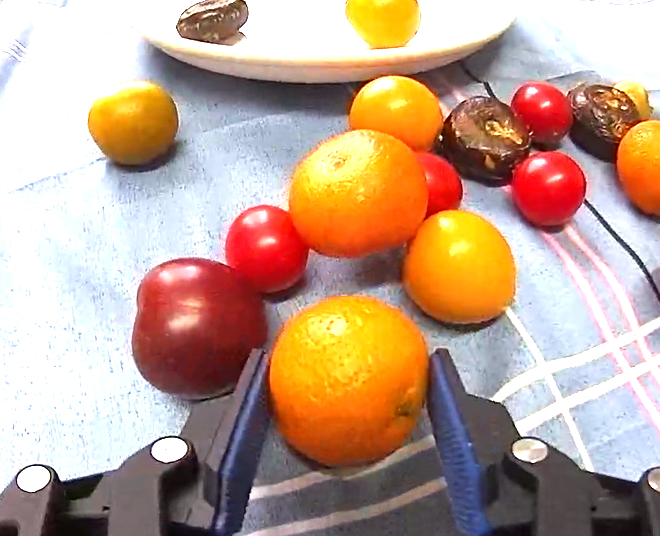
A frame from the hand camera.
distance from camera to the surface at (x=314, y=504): 4.6 inches
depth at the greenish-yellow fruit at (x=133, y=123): 6.9 inches
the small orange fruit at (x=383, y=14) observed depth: 8.4 inches
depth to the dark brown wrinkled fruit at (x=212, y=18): 8.6 inches
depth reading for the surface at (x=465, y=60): 9.6 inches
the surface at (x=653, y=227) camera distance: 7.0 inches
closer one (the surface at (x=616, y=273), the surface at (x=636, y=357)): the surface at (x=636, y=357)
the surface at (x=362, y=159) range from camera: 5.2 inches
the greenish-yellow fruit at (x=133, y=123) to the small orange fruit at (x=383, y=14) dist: 5.3 inches
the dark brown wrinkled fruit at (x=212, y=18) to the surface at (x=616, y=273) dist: 9.2 inches
